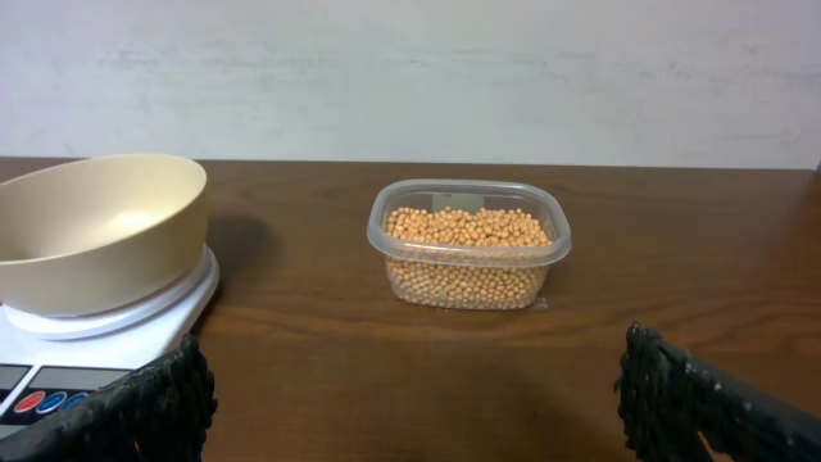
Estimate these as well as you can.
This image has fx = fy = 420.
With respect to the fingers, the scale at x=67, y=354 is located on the left.
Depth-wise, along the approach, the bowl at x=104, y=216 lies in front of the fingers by eleven inches.
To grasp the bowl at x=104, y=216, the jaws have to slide left.
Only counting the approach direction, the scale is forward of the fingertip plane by six inches.
